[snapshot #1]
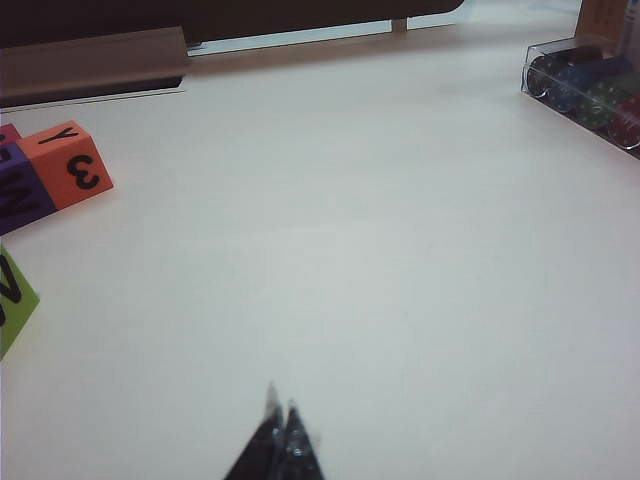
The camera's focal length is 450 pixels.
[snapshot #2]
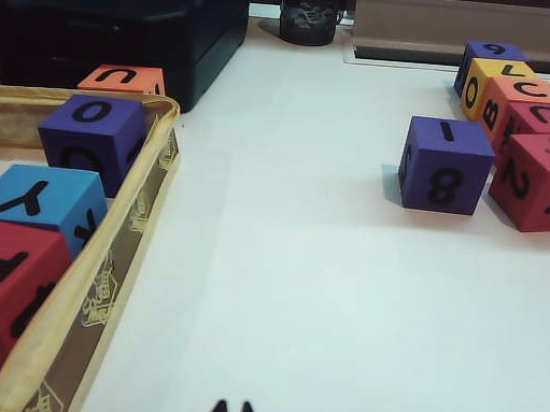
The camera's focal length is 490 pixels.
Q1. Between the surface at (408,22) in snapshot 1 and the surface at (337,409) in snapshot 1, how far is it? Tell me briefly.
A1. Estimated: 66.1 cm.

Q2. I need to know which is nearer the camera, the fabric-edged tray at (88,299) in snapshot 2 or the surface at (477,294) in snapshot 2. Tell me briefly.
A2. The fabric-edged tray at (88,299) in snapshot 2, I think.

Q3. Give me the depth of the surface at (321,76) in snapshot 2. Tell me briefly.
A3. It's about 55.2 cm away.

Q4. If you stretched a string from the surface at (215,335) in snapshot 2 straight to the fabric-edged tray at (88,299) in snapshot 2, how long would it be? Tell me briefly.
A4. The distance is about 6.6 cm.

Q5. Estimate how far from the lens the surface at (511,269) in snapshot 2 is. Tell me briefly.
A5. Somewhere near 30.8 cm.

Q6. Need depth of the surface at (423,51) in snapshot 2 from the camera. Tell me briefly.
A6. The surface at (423,51) in snapshot 2 sits about 64.9 cm away.

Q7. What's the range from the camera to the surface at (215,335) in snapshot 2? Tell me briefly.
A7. Roughly 25.4 cm from the viewpoint.

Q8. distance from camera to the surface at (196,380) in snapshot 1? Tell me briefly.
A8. The camera is 23.7 cm from the surface at (196,380) in snapshot 1.

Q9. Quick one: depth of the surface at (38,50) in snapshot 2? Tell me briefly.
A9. Estimated at 42.1 cm.

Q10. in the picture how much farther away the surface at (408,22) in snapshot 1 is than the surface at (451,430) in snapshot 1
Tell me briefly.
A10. Depth difference is 51.0 cm.

